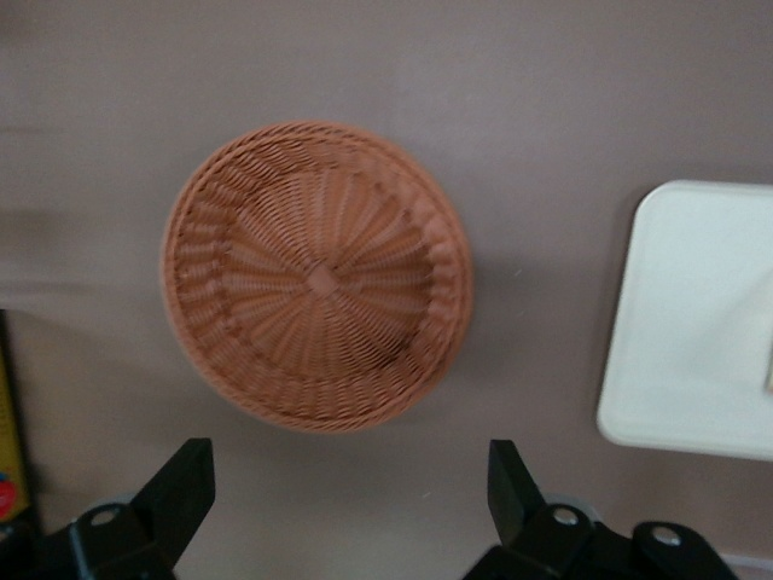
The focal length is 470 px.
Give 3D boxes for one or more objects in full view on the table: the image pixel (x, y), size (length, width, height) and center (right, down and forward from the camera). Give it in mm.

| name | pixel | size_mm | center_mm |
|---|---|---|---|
| brown wicker basket | [317, 276] | [281, 279, 59] | [-64, -9, 457] |

